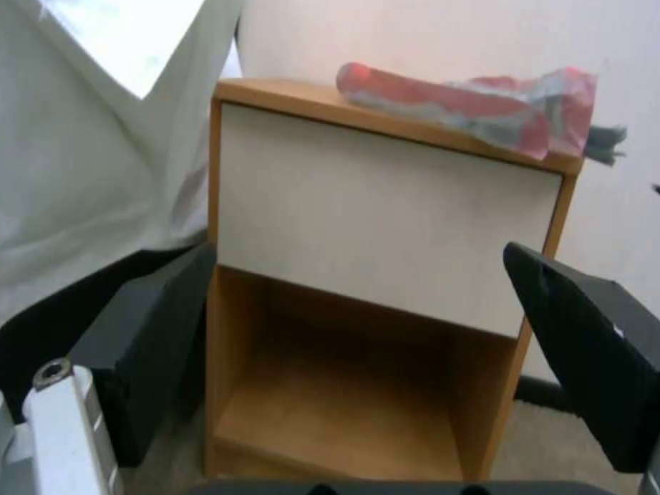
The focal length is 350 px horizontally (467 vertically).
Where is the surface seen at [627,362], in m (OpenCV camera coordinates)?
(0.060, 0.017, 0.071)

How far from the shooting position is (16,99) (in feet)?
0.574

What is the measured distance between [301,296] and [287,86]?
0.380 metres

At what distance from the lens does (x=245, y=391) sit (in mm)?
575

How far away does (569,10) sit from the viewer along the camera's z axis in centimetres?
58.5

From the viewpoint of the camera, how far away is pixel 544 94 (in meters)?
0.334

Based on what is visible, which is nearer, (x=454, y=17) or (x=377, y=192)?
(x=377, y=192)

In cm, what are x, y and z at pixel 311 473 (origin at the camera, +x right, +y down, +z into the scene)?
(-2.7, 24.4, 50.3)

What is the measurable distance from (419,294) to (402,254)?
42 mm

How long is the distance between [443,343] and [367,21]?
489mm

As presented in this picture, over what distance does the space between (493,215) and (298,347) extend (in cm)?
43.0

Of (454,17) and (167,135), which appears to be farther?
(454,17)

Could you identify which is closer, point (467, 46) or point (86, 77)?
point (86, 77)

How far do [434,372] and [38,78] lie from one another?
66.9 centimetres

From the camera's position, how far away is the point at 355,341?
73.0cm

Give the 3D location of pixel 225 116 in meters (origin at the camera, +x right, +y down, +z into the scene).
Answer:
(-0.114, -0.106, 0.375)

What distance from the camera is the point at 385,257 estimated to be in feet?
1.299

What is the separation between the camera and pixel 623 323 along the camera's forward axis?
2.93 inches

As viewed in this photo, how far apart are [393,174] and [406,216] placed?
0.038 meters

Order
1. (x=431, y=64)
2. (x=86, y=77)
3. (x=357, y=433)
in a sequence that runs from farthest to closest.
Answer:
(x=431, y=64) → (x=357, y=433) → (x=86, y=77)

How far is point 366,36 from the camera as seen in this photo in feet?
2.083

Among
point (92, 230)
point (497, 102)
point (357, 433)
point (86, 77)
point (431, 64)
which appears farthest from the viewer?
point (431, 64)

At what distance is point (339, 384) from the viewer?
0.623 m
